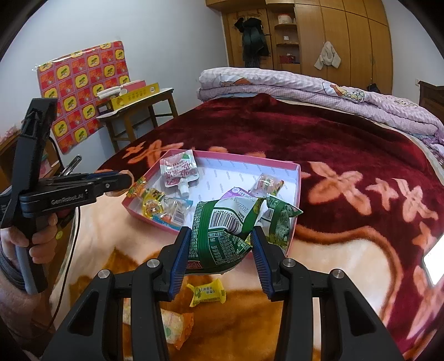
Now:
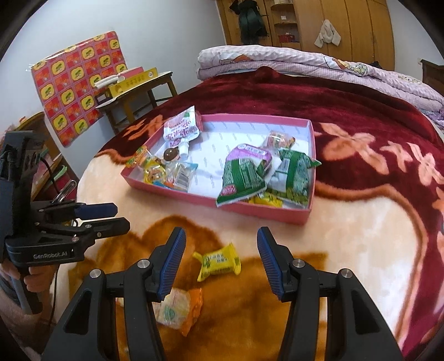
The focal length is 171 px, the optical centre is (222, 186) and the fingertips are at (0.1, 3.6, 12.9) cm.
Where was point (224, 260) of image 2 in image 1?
[213, 291]
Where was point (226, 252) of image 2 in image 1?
[214, 285]
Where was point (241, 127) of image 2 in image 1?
[234, 165]
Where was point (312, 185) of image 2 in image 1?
[291, 232]
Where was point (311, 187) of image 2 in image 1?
[291, 234]
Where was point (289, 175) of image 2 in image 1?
[272, 223]
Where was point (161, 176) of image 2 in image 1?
[159, 210]
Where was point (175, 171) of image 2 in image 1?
[173, 209]
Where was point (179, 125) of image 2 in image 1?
[178, 165]
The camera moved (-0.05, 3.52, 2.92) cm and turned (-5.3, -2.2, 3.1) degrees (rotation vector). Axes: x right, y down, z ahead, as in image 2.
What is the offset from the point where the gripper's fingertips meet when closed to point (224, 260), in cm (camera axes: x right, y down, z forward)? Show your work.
In image 1: (213, 291)
Lens distortion: too large to triangulate
Depth ≈ 14.9 cm
Right of the camera ≈ 0.2 cm
Down from the camera ≈ 6.8 cm
From the fingertips = (right, down, depth) - fingertips = (0.2, 6.8, 14.9) - (0.1, 3.6, 12.9) = (0.1, 3.2, 2.0) cm
Between the fingers? no
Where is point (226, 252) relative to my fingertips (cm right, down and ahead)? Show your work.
In image 1: (214, 285)
Lens distortion: too large to triangulate
Depth ≈ 15.5 cm
Right of the camera ≈ 0.3 cm
Down from the camera ≈ 6.3 cm
From the fingertips = (right, down, depth) - fingertips = (0.3, 6.3, 15.5) - (0.1, 3.6, 12.9) = (0.2, 2.7, 2.6) cm
Between the fingers? no
